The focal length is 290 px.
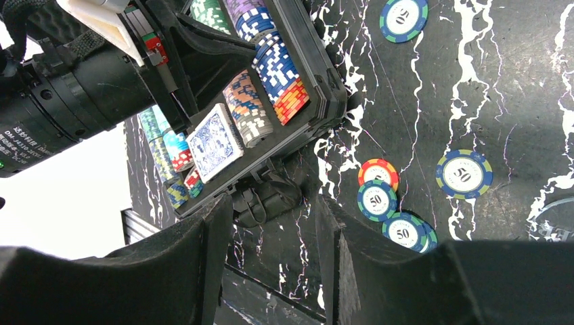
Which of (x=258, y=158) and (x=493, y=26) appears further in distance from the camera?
(x=258, y=158)

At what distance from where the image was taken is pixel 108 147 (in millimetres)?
709

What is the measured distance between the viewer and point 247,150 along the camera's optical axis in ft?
1.05

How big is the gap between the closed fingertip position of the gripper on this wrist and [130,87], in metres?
0.12

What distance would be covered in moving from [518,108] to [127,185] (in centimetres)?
77.4

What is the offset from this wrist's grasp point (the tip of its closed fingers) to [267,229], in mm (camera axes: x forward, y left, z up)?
(248, 19, -69)

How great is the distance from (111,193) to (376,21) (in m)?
0.73

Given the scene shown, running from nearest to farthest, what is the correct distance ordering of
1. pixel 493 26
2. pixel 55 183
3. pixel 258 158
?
pixel 493 26, pixel 258 158, pixel 55 183

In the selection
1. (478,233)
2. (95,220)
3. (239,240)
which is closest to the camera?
(478,233)

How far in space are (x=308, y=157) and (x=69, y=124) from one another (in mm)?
221

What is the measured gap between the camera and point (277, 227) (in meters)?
0.38

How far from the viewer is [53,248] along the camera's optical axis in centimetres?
65.8

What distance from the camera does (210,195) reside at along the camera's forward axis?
381 mm

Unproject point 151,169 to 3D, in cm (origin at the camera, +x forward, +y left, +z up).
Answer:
(61.7, 28.7, -0.9)

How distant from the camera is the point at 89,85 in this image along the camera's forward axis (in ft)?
0.58

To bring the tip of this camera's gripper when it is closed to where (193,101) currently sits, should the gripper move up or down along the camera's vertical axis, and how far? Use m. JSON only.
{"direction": "up", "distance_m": 0.066}

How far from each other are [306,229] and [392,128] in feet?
0.51

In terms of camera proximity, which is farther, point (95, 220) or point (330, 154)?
point (95, 220)

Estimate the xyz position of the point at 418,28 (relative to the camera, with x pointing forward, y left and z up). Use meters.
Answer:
(0.235, -0.106, 0.111)

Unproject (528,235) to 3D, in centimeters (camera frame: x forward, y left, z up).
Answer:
(20.8, -17.3, -5.0)

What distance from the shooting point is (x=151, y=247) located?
0.257 ft

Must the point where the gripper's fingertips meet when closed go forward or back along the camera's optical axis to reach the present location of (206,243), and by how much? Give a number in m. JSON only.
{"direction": "back", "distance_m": 0.049}

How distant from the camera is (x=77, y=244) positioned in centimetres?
69.3

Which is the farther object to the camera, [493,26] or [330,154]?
[330,154]

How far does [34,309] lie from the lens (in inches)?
1.42

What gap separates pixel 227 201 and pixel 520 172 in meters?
0.21

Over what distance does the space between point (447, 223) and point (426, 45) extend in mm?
147
